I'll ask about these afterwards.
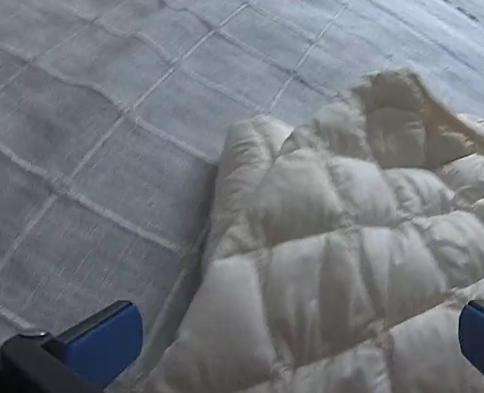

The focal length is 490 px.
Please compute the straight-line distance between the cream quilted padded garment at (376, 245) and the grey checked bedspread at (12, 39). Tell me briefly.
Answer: About 249mm apart.
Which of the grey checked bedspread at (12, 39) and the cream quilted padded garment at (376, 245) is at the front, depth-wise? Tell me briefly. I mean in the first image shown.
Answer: The cream quilted padded garment is closest.
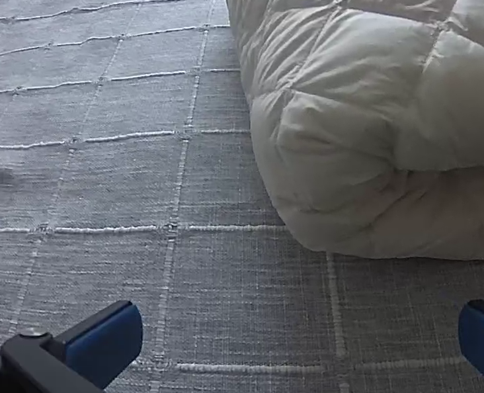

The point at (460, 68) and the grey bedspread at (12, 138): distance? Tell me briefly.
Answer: About 271mm, straight-line.
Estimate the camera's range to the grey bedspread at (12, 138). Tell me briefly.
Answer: I'd estimate 299mm.
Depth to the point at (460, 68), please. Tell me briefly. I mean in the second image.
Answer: Roughly 151mm.
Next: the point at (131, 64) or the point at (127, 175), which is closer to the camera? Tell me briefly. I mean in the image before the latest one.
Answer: The closer one is the point at (127, 175).
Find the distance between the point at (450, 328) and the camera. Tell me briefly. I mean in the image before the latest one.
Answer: Maybe 167mm.
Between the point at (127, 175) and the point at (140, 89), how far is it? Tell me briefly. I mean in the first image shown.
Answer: Close to 72mm.
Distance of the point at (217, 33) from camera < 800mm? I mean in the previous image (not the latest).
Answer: Yes.
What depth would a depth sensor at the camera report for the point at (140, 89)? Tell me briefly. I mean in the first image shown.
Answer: Close to 295mm.
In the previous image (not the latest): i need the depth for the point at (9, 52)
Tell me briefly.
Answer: I'd estimate 271mm.
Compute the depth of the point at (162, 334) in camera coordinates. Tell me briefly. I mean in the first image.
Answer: About 200mm from the camera.
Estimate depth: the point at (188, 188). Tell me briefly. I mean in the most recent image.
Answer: Close to 254mm.
